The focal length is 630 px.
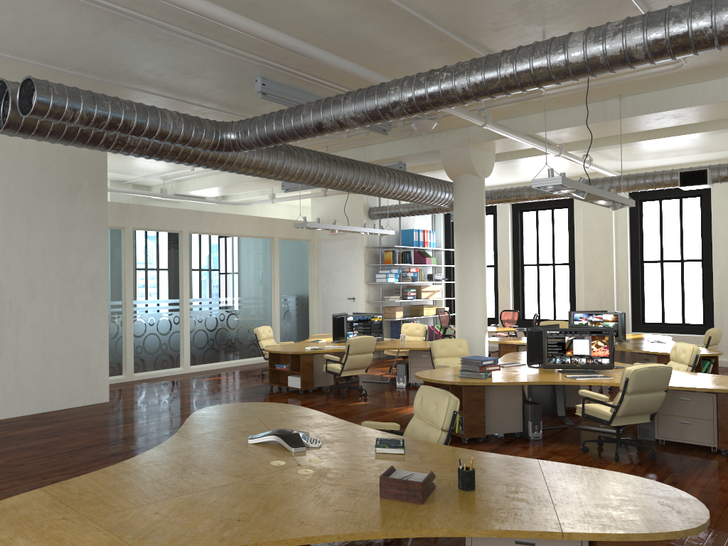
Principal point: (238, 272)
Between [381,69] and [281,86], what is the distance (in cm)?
124

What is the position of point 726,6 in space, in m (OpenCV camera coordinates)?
(3.03, -1.66, 3.91)

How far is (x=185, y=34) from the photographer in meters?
6.42

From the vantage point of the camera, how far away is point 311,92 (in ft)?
27.7

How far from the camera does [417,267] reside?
17.4 metres

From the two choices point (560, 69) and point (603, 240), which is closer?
point (560, 69)

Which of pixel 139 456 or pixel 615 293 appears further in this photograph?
pixel 615 293

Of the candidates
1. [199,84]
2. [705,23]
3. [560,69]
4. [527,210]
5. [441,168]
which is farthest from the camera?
[527,210]

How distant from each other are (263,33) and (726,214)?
1306cm

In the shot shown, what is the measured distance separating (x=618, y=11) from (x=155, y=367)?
9809mm

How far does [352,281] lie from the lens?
1583 centimetres

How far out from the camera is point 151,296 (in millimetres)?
12900

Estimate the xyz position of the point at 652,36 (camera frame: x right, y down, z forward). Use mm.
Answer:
(2754, -1569, 4185)

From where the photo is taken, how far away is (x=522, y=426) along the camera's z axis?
762cm

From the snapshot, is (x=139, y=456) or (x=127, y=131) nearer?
(x=139, y=456)

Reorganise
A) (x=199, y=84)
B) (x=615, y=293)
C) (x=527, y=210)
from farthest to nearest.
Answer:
(x=527, y=210), (x=615, y=293), (x=199, y=84)

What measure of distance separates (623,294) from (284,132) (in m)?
12.1

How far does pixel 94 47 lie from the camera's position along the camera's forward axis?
6739 millimetres

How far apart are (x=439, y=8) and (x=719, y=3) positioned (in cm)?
238

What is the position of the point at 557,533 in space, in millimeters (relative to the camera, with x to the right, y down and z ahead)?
(1466, 1195, 2891)

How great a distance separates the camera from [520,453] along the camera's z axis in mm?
6892

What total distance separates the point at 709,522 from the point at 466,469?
1114 mm

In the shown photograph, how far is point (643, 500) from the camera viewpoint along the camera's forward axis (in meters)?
3.29
